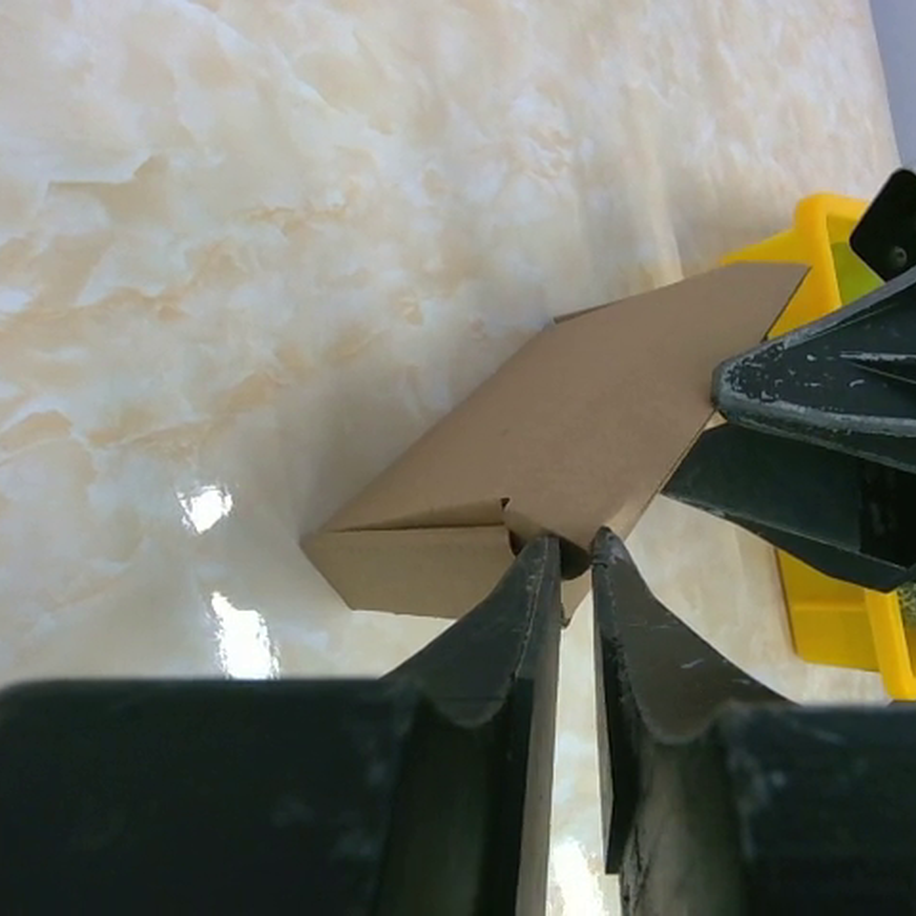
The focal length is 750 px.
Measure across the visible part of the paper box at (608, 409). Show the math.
Real span ~ 15.4 cm
Edges: (380, 609), (775, 264)
Span in the image = sqrt((775 - 380)**2 + (609 - 264)**2) = 524 px
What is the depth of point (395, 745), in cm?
3.7
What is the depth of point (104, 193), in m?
0.178
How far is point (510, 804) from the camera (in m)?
0.061
